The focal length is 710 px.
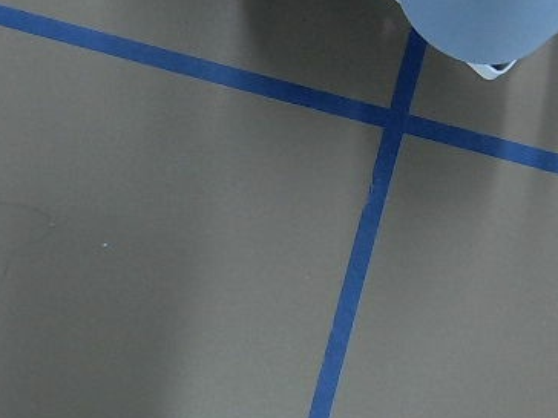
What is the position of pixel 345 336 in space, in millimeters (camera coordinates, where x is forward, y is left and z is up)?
(358, -33, -64)

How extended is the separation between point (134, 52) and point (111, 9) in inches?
0.96

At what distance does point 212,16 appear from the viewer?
35.3 centimetres

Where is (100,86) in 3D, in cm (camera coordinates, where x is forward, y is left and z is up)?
(34.9, 8.9, 6.1)

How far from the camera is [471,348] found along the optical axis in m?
0.362

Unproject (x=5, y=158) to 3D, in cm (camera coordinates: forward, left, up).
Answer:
(34.5, 13.6, 2.5)

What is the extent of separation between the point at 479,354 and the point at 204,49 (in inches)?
8.15

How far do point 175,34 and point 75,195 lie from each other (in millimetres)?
95

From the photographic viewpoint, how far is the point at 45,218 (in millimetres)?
347

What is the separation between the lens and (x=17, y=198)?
34.6 centimetres

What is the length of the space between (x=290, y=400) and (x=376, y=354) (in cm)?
4.9

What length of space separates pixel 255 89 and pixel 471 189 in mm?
121

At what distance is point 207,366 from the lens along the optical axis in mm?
352

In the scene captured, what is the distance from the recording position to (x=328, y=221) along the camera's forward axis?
35.7cm

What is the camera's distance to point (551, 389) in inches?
14.37

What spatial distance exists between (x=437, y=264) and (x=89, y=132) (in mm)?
187

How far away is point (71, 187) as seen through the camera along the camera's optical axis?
0.348 m

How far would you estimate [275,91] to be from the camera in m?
0.355
